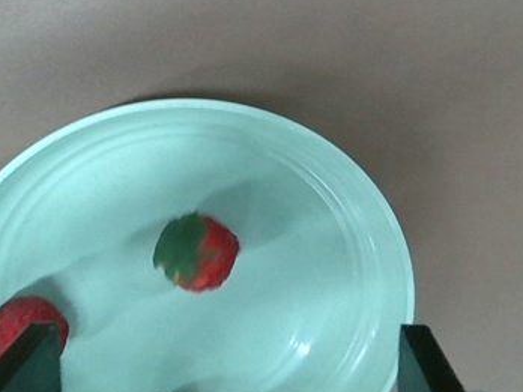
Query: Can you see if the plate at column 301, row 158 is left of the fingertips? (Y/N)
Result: N
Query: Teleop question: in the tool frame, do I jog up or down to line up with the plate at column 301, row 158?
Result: up
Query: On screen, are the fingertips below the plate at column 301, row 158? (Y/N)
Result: Y
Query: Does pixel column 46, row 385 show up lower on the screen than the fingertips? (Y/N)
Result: Y
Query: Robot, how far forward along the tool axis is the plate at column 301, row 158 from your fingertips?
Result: 8.2 centimetres
